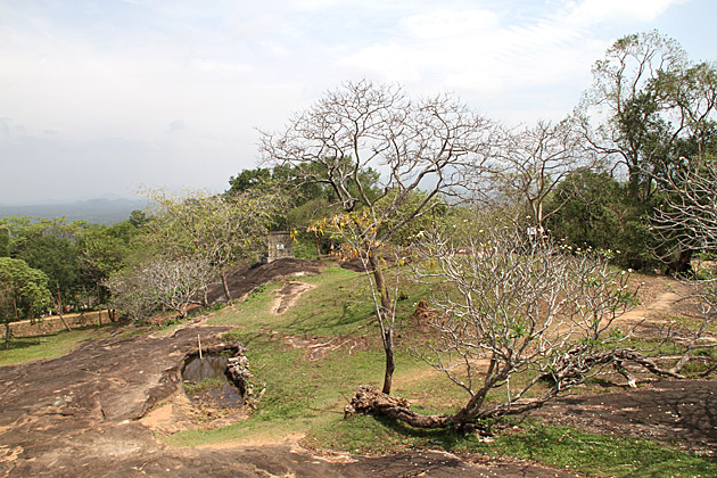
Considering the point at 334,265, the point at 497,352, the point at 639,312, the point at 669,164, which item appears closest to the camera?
the point at 497,352

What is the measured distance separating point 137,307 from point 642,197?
24733 millimetres

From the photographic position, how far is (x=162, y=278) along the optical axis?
18969 millimetres

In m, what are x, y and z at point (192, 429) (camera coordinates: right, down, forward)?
(-3.47, 3.99, 8.84)

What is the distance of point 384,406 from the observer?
7.77m

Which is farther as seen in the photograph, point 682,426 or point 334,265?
point 334,265

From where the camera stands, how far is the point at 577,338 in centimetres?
1102

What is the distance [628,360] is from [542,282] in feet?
9.08

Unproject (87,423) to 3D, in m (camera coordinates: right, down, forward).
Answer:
(-5.63, 3.83, 8.76)

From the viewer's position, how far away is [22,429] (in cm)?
842

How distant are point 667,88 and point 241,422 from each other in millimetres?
21881

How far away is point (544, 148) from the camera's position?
1925cm

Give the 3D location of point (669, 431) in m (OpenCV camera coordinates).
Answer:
(4.33, 2.68, 5.87)

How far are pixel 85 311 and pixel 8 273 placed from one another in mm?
10007

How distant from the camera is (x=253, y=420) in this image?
9.05 m

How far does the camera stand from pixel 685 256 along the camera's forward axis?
18531 mm

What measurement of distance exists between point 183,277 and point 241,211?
4.01 metres

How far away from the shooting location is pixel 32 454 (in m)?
7.11

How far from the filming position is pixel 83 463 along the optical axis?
6.78 metres

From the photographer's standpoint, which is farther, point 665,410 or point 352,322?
point 352,322

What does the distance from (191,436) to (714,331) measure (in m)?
12.6

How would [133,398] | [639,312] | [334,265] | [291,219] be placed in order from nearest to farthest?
[133,398], [639,312], [334,265], [291,219]

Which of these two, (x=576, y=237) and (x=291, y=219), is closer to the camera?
(x=576, y=237)
